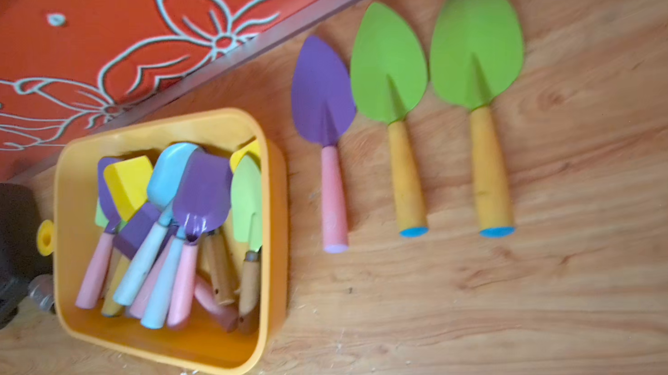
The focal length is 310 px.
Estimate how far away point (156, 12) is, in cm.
35.1
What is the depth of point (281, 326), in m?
0.334
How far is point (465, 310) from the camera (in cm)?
27.6
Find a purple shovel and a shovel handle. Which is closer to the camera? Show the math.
Purple shovel: pixel (322, 101), depth ≈ 33.0 cm
Shovel handle: pixel (489, 165), depth ≈ 24.5 cm
Comparison: 24.5 < 33.0
Answer: shovel handle
